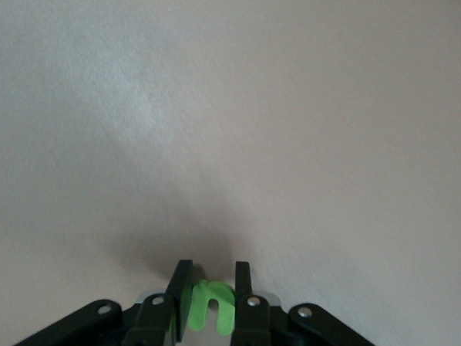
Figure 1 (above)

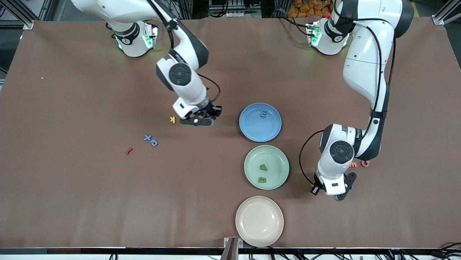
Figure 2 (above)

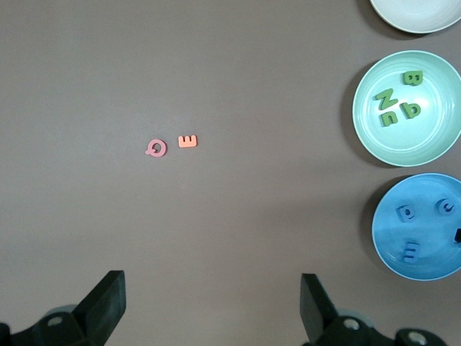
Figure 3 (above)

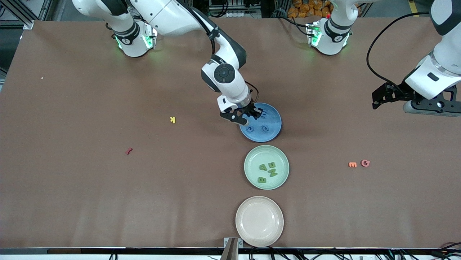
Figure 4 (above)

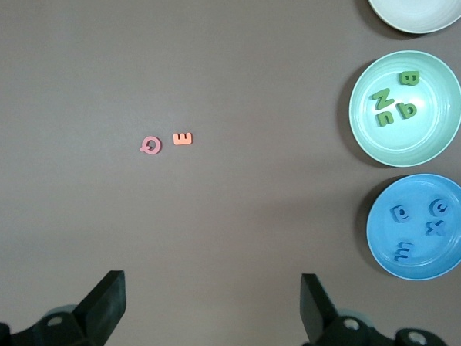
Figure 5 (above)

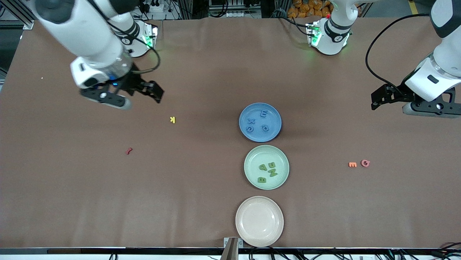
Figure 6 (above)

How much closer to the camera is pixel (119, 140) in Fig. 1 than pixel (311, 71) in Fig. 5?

363 millimeters

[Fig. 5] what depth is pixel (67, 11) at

roughly 524 millimeters

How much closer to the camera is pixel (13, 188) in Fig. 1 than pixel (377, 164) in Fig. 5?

385 millimeters

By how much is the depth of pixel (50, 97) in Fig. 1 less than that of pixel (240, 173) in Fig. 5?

385 millimeters

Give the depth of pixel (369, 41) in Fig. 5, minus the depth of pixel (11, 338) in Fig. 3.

422 millimeters

